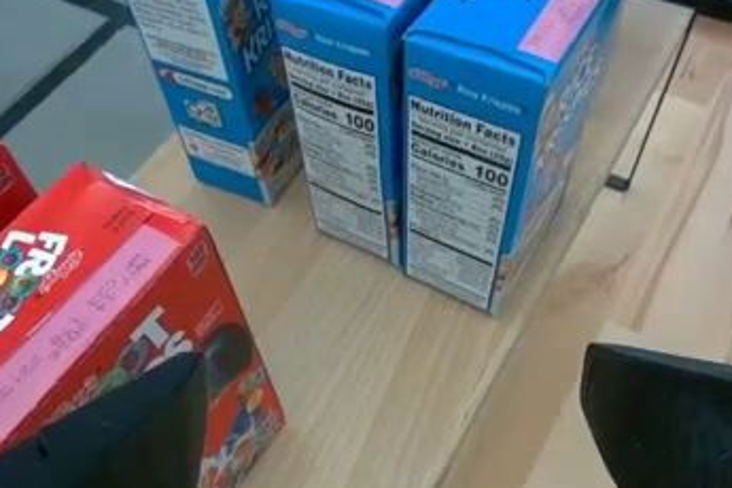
If you stood in front of the camera looking at it, would the blue cereal box near (508, 39) be on your left?
[A] no [B] yes
Answer: B
After flipping this image so left swaps with right, is the blue cereal box near (508, 39) on the right or left?
[A] left [B] right
Answer: A
